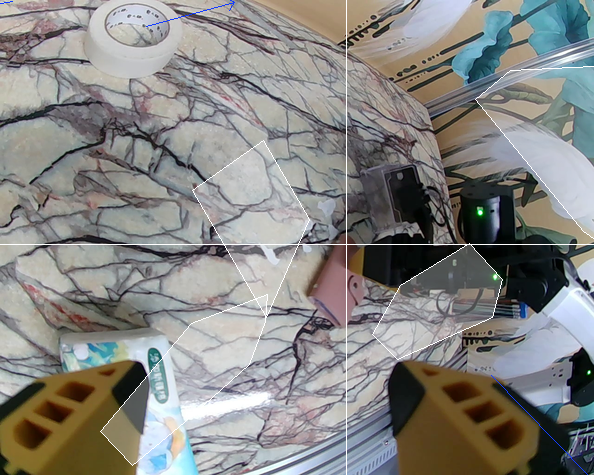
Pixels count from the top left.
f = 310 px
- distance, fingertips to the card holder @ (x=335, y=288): 31 centimetres
